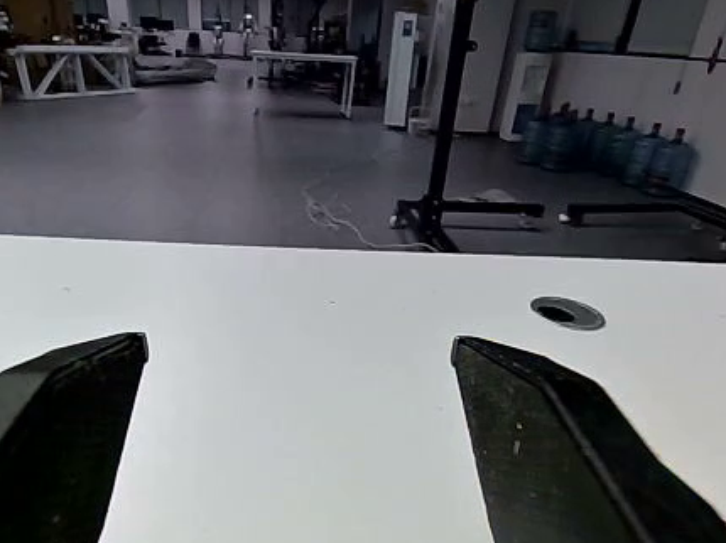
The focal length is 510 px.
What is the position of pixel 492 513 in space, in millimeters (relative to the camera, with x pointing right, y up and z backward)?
(21, -39, -83)

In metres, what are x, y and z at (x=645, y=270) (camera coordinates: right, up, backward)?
(0.294, -0.001, -0.574)

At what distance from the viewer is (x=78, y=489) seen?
0.067 metres

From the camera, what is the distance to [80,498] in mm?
67

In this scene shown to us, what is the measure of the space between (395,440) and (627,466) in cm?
24.1

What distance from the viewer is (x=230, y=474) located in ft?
0.817

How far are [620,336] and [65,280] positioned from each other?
466 millimetres

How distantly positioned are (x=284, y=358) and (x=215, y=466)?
0.109 meters

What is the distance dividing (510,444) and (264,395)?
252 millimetres

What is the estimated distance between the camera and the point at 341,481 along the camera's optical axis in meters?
0.256

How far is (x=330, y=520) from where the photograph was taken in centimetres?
23.3

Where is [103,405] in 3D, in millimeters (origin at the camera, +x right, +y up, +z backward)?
(-41, -21, -77)

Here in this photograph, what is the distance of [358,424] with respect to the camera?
297 millimetres

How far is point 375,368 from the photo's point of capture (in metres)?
0.352

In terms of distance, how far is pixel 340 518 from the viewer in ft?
0.770

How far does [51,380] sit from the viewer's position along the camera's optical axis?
2.55 inches
